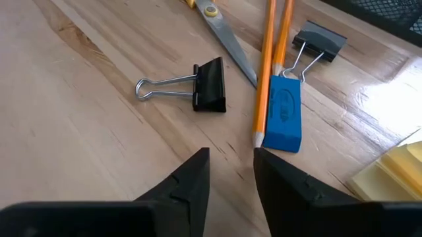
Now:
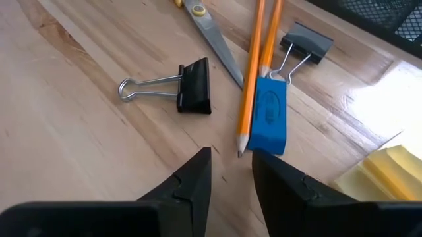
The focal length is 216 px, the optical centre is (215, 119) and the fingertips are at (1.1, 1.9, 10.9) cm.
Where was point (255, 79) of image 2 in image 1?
[269, 77]
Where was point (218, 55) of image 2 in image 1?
[231, 55]
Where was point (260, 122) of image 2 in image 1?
[275, 120]
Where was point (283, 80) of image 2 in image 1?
[297, 79]
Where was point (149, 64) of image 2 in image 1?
[164, 64]
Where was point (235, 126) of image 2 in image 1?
[251, 124]
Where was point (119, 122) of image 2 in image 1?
[136, 120]
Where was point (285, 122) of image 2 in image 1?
[300, 120]
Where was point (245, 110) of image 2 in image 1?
[260, 109]
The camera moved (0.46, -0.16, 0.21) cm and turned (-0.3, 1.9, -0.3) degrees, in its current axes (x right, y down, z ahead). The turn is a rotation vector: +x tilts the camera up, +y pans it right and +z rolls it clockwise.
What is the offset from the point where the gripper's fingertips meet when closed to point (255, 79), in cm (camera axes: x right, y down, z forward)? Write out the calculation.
In image 1: (269, 77)
Lens distortion: small
With the camera's turn undone = (269, 77) rotated by (0.3, -1.9, 0.3) degrees = (262, 76)
Shift in x = 262 - 255 = 7 px, too small to triangulate
Depth by eye ≈ 13.6 cm
Right of the camera = (x - centre x) × depth / focal length = (255 - 215) × 13.6 / 216 = 2.5 cm
Down from the camera = (y - centre y) × depth / focal length = (79 - 119) × 13.6 / 216 = -2.5 cm
From the fingertips = (right, down, depth) - fingertips = (2.5, -2.5, 13.6) - (1.1, 1.9, 10.9) = (1.4, -4.4, 2.7) cm
Would the fingertips close on that exact spot? no
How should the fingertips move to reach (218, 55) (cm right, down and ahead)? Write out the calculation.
In image 1: (231, 55)
Lens distortion: small
With the camera's turn undone = (231, 55) rotated by (0.3, -1.9, 0.3) degrees = (224, 54)
Shift in x = 224 - 218 = 6 px, too small to triangulate
Depth by eye ≈ 15.1 cm
Right of the camera = (x - centre x) × depth / focal length = (218 - 215) × 15.1 / 216 = 0.2 cm
Down from the camera = (y - centre y) × depth / focal length = (55 - 119) × 15.1 / 216 = -4.5 cm
From the fingertips = (right, down, depth) - fingertips = (0.2, -4.5, 15.1) - (1.1, 1.9, 10.9) = (-0.9, -6.4, 4.2) cm
Would the fingertips close on that exact spot? no
